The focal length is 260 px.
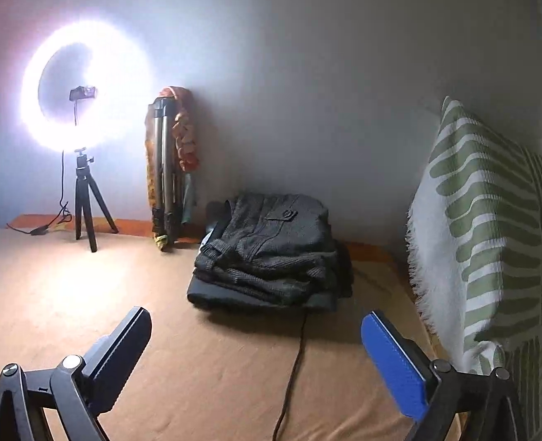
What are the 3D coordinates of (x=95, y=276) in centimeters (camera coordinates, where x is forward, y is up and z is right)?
(39.5, -10.3, -32.6)

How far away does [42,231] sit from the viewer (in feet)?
1.626

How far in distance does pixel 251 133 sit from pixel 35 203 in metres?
0.714

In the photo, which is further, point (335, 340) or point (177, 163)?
point (177, 163)

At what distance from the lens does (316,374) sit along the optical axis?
279 millimetres

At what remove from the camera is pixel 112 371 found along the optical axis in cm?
6.2

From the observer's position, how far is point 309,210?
472mm

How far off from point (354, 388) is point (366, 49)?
22.03 inches

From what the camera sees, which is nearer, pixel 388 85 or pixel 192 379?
pixel 192 379

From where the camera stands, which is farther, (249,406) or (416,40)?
(416,40)

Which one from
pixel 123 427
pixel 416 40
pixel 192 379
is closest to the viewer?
pixel 123 427

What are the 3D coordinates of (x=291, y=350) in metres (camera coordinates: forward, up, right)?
(0.313, -0.172, 0.029)

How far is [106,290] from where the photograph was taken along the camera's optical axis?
0.368m

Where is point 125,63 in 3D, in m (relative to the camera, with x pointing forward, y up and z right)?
(0.402, 0.332, -0.296)

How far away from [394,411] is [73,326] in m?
0.459

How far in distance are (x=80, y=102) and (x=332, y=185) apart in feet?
1.941

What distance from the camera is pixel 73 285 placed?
36.0cm

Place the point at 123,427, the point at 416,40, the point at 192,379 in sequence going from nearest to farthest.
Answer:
the point at 123,427, the point at 192,379, the point at 416,40

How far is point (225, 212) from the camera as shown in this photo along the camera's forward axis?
51.2 centimetres

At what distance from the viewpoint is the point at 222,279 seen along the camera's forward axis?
1.185 feet

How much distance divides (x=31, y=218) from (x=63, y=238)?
0.260 meters

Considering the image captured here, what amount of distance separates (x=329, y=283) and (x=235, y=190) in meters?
0.306

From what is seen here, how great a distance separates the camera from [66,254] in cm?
43.8
